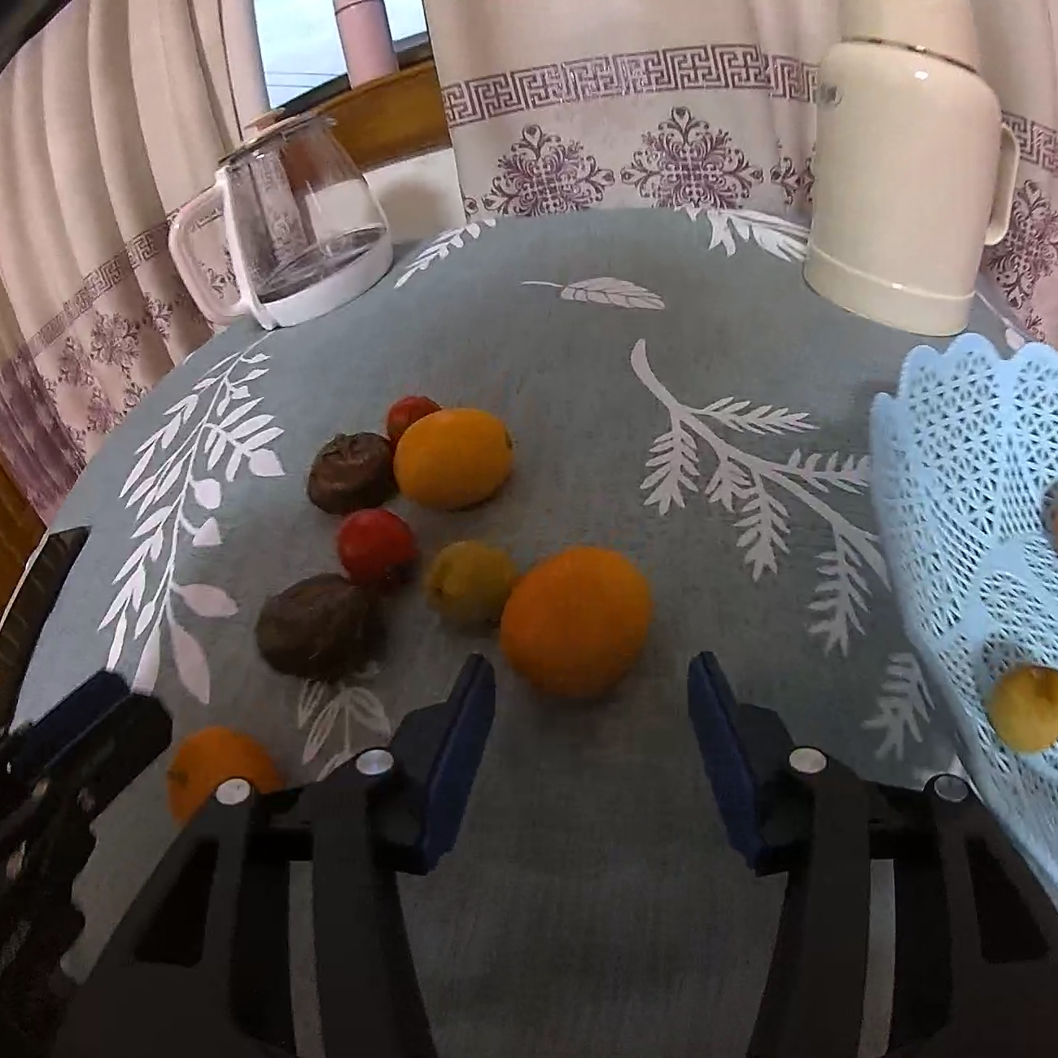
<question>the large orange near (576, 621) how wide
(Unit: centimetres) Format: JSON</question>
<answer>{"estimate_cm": 3.6}</answer>
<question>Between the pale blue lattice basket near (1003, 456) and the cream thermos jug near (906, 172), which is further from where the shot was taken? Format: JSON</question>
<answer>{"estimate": "cream thermos jug"}</answer>
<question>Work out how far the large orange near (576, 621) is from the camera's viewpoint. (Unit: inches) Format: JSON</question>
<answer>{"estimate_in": 4.7}</answer>
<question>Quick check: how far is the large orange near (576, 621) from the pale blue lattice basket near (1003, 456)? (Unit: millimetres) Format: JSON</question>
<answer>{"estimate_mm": 178}</answer>
